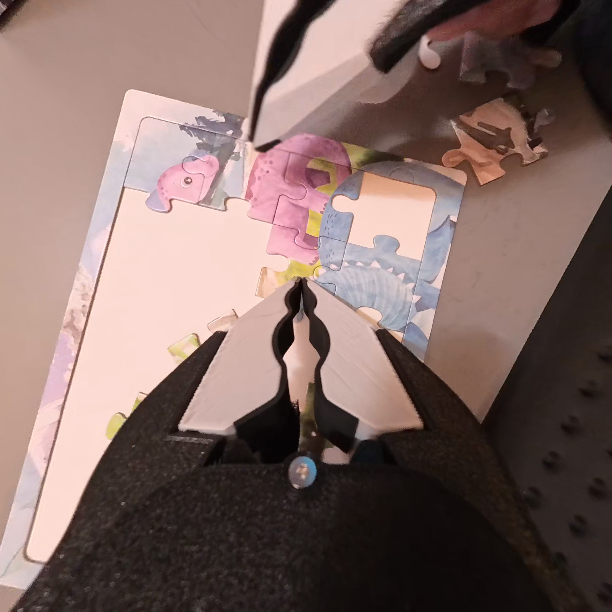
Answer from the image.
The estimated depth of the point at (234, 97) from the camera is 160 millimetres.
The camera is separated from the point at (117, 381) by 154 millimetres.
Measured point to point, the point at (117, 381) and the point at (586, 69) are 347 millimetres apart.
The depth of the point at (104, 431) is 153 millimetres.
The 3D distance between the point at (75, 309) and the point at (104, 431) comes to 75 millimetres.
